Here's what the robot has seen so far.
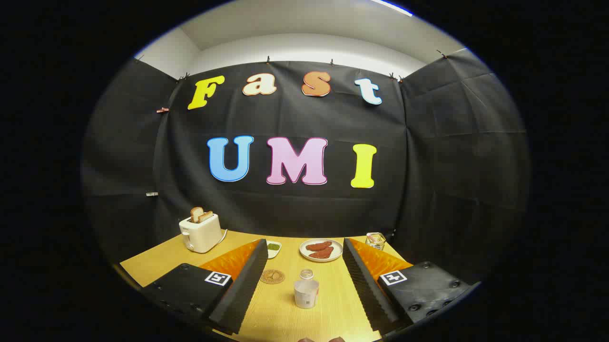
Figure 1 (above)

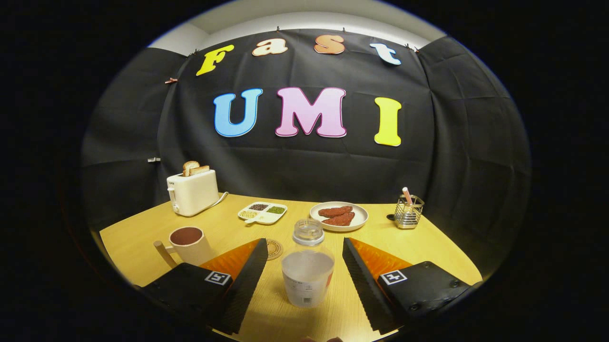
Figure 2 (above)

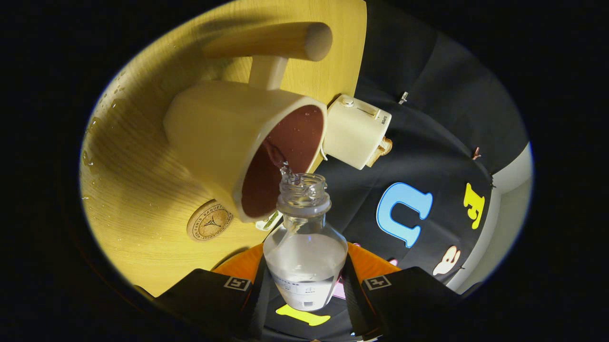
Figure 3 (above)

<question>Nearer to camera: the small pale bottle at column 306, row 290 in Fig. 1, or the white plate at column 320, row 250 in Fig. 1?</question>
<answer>small pale bottle</answer>
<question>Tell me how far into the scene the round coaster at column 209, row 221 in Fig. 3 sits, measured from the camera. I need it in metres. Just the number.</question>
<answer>0.184</answer>
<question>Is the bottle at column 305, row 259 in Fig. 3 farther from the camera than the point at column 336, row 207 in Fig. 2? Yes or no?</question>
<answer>no</answer>
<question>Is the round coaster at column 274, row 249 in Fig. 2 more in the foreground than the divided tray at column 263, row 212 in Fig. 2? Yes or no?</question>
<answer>yes</answer>
